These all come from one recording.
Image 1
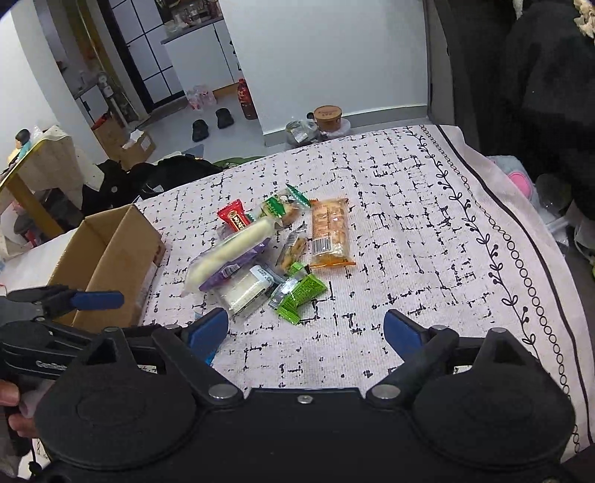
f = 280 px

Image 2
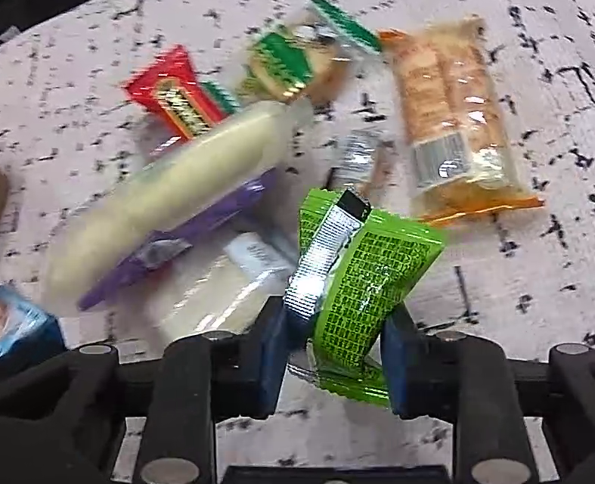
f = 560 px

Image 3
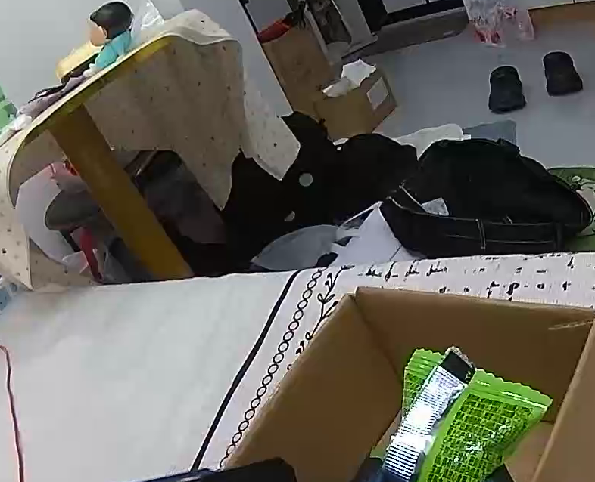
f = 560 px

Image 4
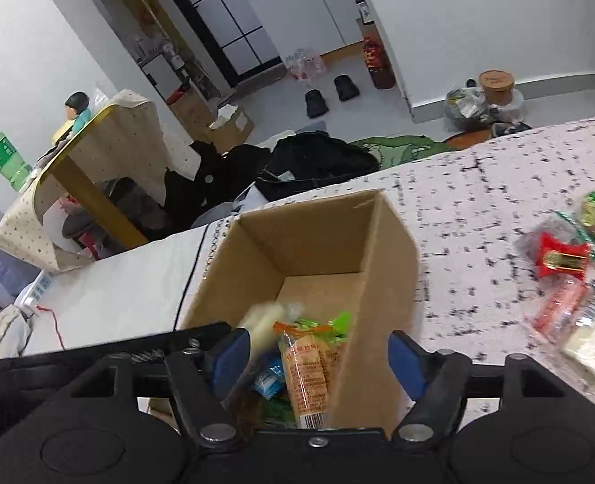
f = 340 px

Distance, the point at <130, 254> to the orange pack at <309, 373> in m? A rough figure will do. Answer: 0.54 metres
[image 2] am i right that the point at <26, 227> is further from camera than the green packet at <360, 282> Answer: yes
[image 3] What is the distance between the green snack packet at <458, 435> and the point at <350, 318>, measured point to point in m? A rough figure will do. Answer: 0.21 metres
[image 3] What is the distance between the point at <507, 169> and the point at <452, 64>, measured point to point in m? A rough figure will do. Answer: 1.30 metres
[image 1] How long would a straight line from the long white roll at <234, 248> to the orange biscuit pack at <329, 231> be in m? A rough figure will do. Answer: 0.11 metres
